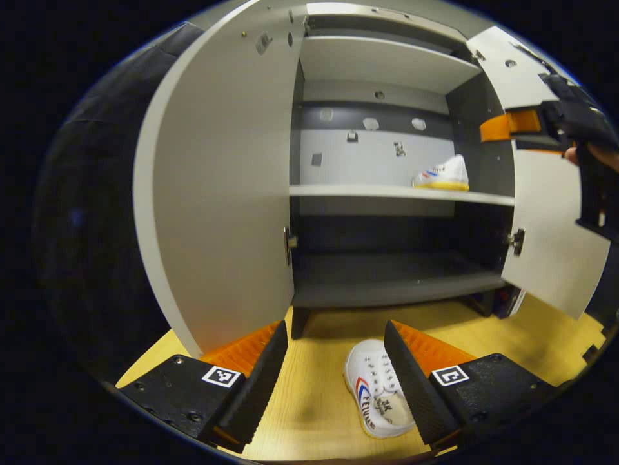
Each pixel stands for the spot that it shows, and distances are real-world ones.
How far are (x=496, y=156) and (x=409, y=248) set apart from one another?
0.421 meters

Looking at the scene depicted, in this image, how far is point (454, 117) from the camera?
46.5cm

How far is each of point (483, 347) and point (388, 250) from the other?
433 millimetres

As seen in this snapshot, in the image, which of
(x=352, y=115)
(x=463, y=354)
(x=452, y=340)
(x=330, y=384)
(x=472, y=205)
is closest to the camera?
(x=463, y=354)

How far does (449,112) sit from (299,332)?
89.6 cm

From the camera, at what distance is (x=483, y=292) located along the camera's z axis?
35.3 centimetres

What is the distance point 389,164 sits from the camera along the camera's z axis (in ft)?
1.866

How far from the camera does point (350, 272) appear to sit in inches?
18.31

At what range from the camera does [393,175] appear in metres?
0.577

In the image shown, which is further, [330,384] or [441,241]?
[441,241]

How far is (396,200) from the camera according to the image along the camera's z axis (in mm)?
567

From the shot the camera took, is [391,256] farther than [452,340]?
Yes

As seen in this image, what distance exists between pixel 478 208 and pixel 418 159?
10.33 inches

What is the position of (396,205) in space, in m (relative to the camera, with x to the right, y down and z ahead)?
(0.257, -0.092, 0.571)

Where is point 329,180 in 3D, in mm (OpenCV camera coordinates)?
(58, -178, 600)

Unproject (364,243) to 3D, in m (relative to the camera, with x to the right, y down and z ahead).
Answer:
(0.167, 0.039, 0.608)

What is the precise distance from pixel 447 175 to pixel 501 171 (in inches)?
7.79

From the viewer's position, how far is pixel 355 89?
1.660 ft

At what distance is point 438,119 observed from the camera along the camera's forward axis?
50.1cm

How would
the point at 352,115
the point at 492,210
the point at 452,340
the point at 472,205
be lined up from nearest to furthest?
the point at 452,340, the point at 492,210, the point at 472,205, the point at 352,115

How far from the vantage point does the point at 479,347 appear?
25.9 centimetres

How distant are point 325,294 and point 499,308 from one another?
469 mm

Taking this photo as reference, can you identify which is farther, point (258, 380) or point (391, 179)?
point (391, 179)
